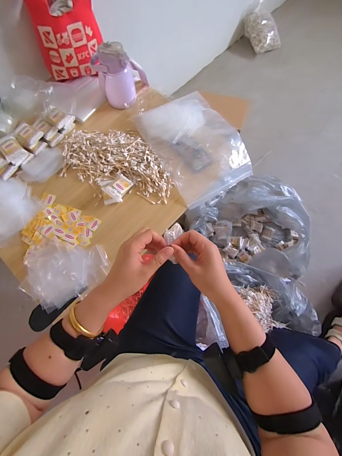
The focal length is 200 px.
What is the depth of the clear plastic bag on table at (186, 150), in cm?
70.3
